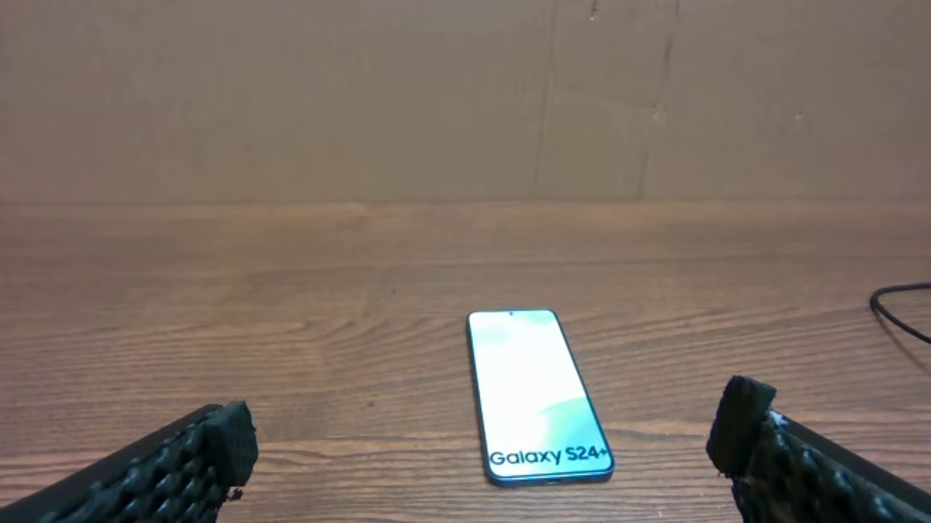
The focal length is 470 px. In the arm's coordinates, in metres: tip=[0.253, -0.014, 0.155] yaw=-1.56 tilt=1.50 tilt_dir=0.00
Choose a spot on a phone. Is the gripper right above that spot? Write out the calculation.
Phone: pixel (544, 442)
Going straight down, the gripper lands: below the image
Gap right in the image ~ 0.056 m
Gap up in the image ~ 0.130 m
Image right, in the arm's axes = (cos(yaw), sin(yaw)) = (cos(-1.56), sin(-1.56)) = (0.011, -1.000)
Image up, in the arm's axes = (-sin(yaw), cos(yaw)) = (1.000, 0.011)
Move = gap right * image right + gap up * image up = 0.056 * (0.011, -1.000) + 0.130 * (1.000, 0.011) = (0.131, -0.055) m
New position = tip + move = (0.253, -0.014) + (0.131, -0.055) = (0.384, -0.069) m
Distance to move = sqrt(0.131**2 + (-0.055)**2) = 0.142 m
Lined up (within 0.02 m)? 0.142 >= 0.02, so no
